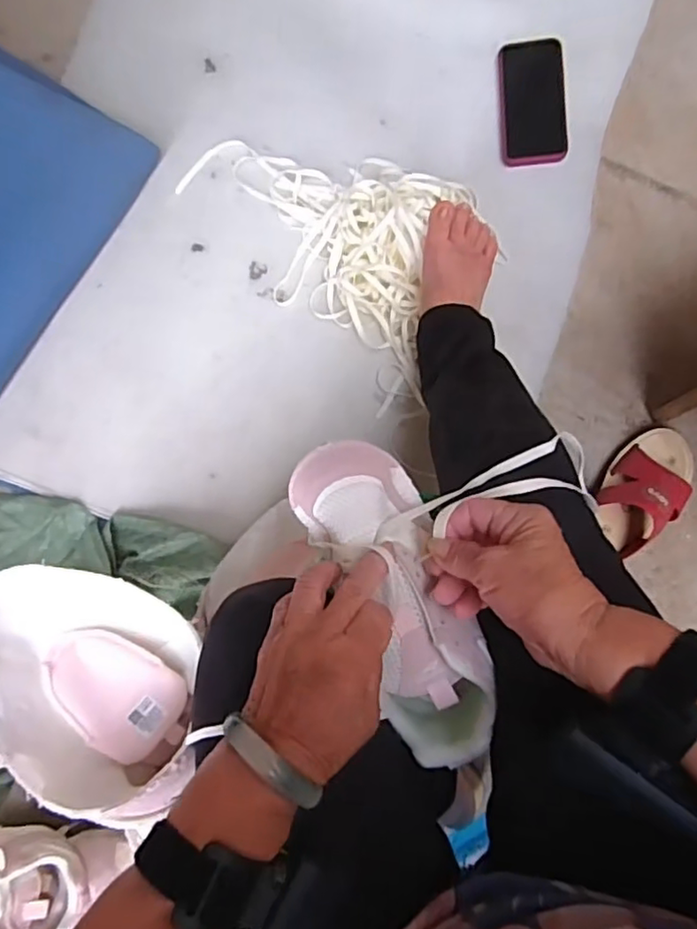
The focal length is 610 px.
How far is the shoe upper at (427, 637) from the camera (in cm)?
41.6
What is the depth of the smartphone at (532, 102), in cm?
78.1
